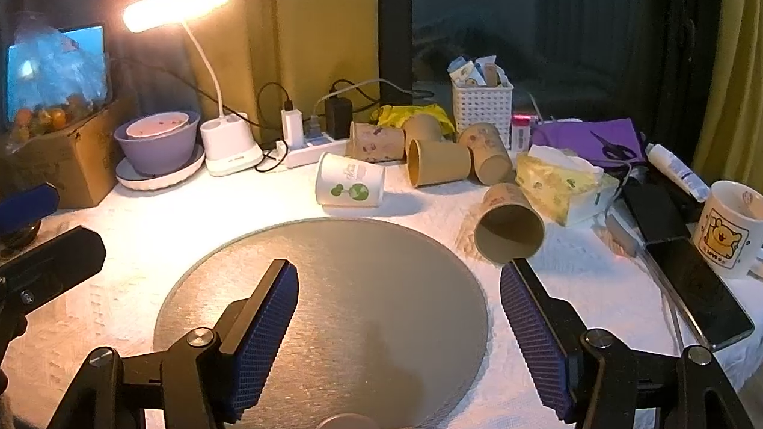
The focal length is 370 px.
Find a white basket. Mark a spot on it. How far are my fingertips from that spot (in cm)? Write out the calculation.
Where the fingertips would meet: pixel (402, 267), depth ≈ 12.9 cm
White basket: pixel (475, 104), depth ≈ 62.1 cm
Ahead = object depth − fingertip depth = 62.1 − 12.9 = 49.2 cm
Right of the fingertips ≈ 12.9 cm
Down from the fingertips ≈ -14.0 cm
Total distance = √(ahead² + right² + down²) = √(49.2² + 12.9² + (-14.0)²) = 52.8 cm
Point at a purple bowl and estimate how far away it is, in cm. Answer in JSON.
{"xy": [155, 156], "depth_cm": 51.6}
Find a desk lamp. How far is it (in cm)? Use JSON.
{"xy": [231, 148], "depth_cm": 61.9}
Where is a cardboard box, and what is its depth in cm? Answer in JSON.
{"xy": [85, 180], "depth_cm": 43.2}
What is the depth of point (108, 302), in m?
0.293
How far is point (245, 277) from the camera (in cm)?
35.9
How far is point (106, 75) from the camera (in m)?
0.532
